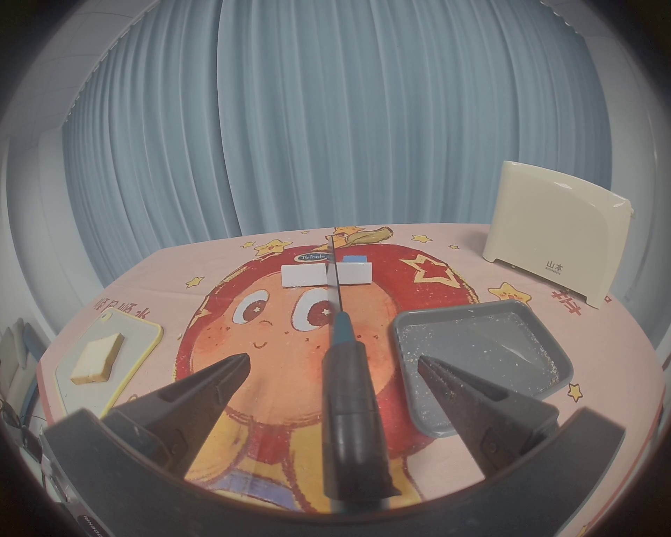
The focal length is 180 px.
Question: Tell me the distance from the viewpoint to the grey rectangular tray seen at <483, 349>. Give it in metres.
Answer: roughly 0.116 metres

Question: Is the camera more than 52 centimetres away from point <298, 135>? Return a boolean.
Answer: true

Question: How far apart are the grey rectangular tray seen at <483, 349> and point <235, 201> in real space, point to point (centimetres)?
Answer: roughly 105.9 centimetres

